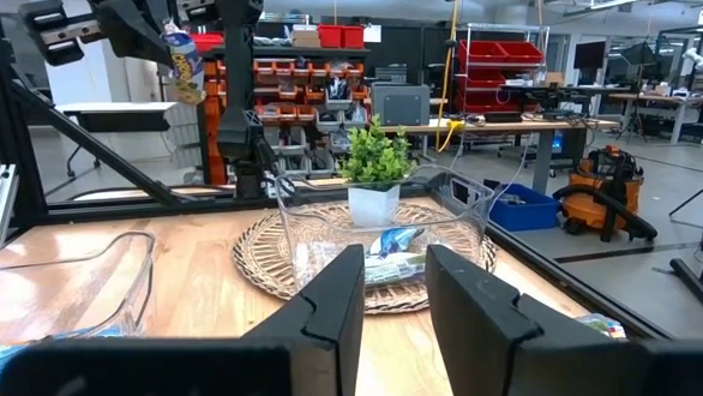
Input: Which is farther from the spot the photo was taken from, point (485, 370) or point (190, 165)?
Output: Point (190, 165)
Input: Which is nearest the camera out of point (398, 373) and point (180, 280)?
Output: Point (398, 373)
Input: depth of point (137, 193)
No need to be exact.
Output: 814 mm
